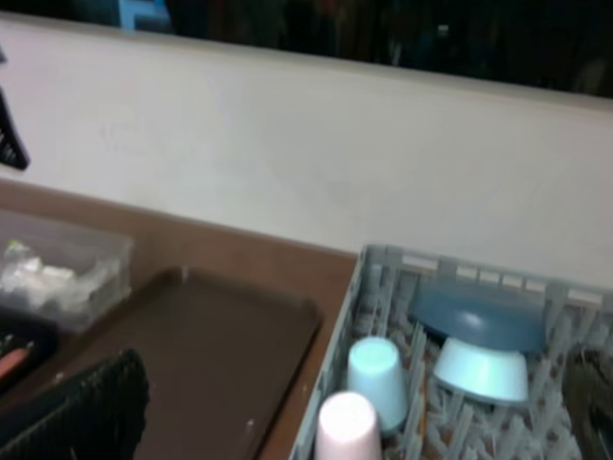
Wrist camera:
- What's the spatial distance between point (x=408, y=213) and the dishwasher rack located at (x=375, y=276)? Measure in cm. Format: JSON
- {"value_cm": 16.2}
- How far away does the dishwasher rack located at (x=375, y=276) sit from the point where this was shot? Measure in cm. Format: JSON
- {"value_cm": 74.6}
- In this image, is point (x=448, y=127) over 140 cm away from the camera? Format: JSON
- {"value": false}
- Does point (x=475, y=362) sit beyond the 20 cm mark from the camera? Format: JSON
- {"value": true}
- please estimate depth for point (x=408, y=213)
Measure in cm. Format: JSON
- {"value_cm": 82.9}
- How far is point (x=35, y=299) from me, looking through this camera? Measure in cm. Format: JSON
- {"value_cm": 66.8}
